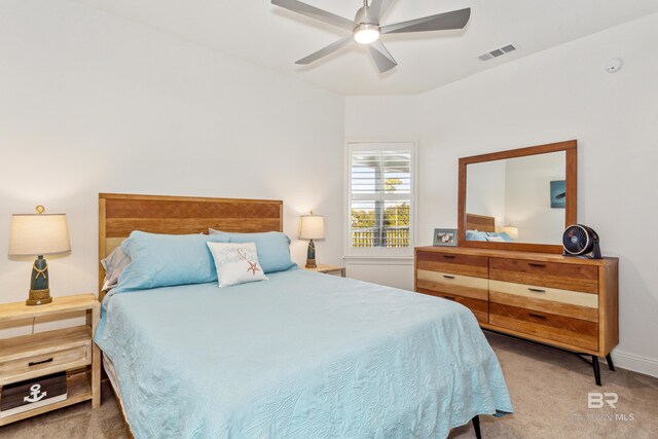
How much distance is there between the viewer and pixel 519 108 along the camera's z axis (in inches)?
129

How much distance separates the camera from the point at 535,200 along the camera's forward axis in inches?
121

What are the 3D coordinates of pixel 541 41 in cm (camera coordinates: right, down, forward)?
(185, -155, 293)

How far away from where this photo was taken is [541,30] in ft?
9.04

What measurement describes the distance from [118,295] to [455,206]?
330 cm

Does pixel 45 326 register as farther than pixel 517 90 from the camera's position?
No

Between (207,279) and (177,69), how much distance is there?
1862 millimetres

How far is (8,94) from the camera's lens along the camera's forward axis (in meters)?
2.21

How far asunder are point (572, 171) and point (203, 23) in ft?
10.8

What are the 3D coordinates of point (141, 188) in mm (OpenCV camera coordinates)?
(-1517, -249, 2725)

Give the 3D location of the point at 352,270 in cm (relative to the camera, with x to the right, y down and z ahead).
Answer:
(29, 64, 421)

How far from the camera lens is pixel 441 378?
149 centimetres

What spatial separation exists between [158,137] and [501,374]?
117 inches

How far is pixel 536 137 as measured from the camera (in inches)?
124

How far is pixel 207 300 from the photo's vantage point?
1934 mm

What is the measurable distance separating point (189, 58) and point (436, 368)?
10.1ft

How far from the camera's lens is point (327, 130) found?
160 inches

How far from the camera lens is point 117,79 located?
2.62m

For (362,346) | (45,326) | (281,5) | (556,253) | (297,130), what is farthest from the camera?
(297,130)

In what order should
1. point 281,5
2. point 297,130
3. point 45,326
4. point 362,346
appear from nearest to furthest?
point 362,346 → point 281,5 → point 45,326 → point 297,130

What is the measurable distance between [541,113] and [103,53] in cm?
373

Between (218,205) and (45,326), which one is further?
(218,205)

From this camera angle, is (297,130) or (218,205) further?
(297,130)
